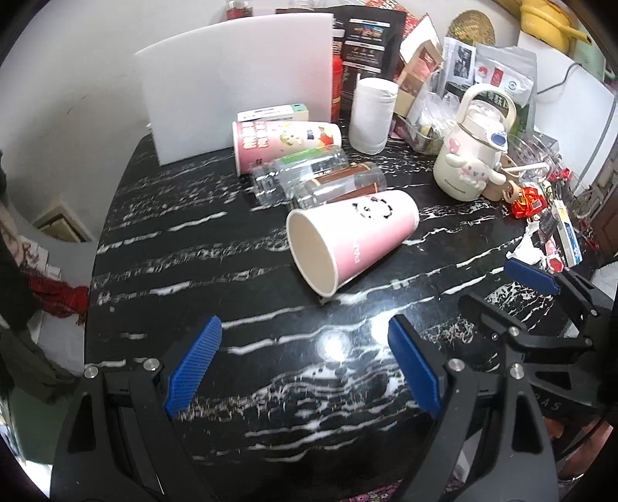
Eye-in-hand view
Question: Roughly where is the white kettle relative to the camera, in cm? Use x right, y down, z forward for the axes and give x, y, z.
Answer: (23.4, -12.9, 26.4)

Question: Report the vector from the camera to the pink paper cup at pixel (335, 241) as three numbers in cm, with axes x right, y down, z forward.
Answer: (2.5, -0.5, 19.6)

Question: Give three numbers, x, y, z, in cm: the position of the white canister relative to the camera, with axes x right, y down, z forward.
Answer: (11.0, -24.3, 31.1)

